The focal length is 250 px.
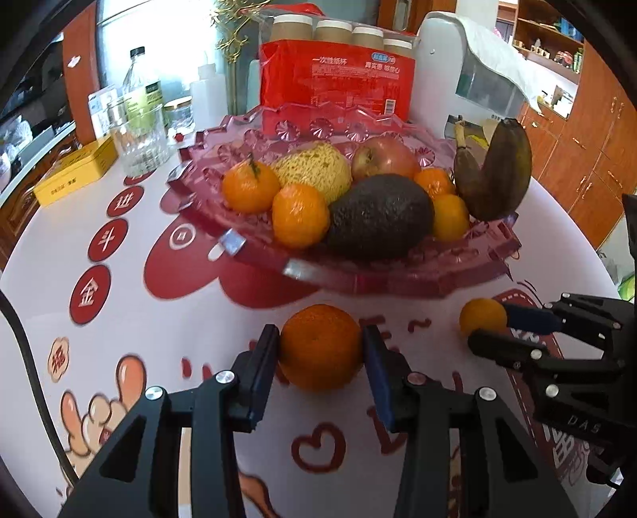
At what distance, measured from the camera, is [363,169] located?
8.01 inches

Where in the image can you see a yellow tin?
(76, 171)

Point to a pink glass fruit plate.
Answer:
(398, 275)

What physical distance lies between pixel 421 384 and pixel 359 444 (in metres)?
0.068

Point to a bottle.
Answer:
[139, 92]

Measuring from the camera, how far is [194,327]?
0.468ft

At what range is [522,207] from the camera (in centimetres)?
29.6

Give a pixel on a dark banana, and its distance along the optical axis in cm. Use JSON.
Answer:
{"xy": [500, 171], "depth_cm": 8.9}

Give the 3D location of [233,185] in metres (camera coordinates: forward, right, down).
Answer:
(0.142, -0.053, -0.054)

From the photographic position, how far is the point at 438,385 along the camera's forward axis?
0.229ft

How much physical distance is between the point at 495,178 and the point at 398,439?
15.2cm

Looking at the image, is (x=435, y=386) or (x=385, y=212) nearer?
(x=435, y=386)

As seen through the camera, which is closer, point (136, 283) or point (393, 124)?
point (136, 283)

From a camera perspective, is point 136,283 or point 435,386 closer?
point 435,386

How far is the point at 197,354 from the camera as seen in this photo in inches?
5.20

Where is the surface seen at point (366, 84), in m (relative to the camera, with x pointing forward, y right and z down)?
(0.295, 0.077, -0.289)

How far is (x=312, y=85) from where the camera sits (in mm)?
269

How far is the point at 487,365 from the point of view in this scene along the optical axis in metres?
0.138

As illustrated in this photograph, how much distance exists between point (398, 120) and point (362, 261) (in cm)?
20.7

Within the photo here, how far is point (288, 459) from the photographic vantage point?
10.1 centimetres

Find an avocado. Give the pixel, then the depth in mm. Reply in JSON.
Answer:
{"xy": [380, 217], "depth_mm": 141}

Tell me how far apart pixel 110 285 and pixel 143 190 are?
144mm
